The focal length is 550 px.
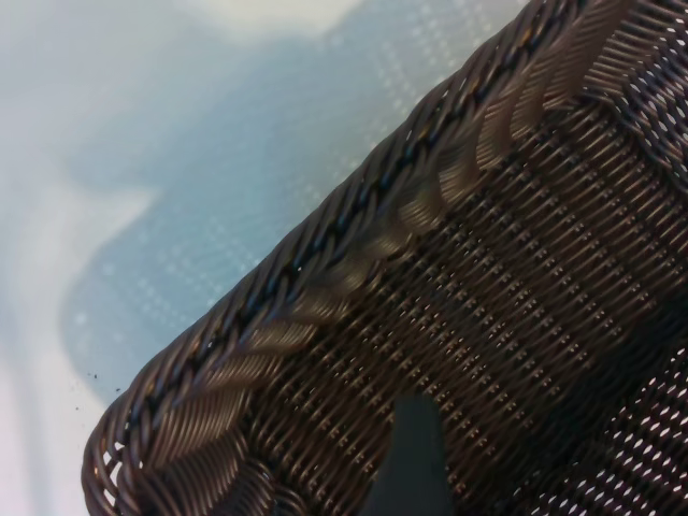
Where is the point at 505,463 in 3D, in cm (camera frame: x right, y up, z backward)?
(7.3, -10.4, -26.4)

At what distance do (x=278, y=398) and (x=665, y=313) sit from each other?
18.7 centimetres

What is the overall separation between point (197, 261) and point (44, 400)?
0.090 metres

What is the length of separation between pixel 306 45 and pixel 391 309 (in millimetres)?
130

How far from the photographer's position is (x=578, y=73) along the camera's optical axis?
0.822 feet

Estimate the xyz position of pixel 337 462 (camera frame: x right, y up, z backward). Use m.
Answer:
(-0.006, -0.101, -0.258)

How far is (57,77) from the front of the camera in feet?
0.825

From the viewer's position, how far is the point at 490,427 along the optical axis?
0.862ft

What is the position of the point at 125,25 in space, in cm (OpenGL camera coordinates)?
(-10.3, 9.9, -25.5)

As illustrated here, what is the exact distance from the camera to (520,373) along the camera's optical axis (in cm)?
26.3

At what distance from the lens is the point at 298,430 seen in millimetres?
255

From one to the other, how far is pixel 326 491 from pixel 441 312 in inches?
3.86

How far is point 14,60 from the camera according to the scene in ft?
0.817

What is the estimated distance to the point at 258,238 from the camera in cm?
26.0

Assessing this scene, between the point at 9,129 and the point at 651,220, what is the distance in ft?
0.976

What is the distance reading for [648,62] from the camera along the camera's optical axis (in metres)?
0.261

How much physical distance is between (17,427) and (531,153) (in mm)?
263

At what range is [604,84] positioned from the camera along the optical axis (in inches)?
10.29
